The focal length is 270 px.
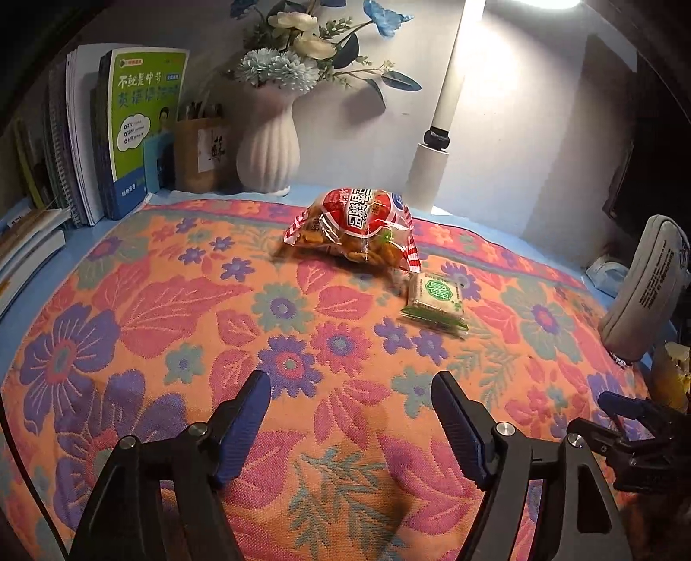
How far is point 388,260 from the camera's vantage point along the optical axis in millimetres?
221

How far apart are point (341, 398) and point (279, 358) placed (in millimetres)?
45

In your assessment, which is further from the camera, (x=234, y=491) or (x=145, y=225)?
(x=145, y=225)

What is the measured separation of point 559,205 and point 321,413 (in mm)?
573

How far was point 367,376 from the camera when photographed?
0.520 feet

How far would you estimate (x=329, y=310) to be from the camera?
0.195 meters

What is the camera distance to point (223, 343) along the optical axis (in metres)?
0.154

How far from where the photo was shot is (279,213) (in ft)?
0.918

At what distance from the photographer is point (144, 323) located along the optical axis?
146 millimetres

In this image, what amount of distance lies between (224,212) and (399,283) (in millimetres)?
207

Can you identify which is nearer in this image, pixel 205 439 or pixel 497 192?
pixel 205 439

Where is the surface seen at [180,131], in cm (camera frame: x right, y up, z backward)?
(-24.6, 25.6, -27.1)

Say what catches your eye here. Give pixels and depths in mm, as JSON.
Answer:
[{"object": "red snack bag", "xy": [354, 229], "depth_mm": 217}, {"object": "floral cloth", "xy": [173, 302], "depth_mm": 166}, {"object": "small green packet", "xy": [436, 302], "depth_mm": 198}]

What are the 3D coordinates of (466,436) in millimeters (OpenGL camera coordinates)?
(40, -43, -74)

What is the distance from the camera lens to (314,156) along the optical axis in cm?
38.3

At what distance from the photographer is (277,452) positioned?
0.375 ft

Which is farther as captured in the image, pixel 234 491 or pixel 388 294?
pixel 388 294

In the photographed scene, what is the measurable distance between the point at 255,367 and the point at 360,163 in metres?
0.370
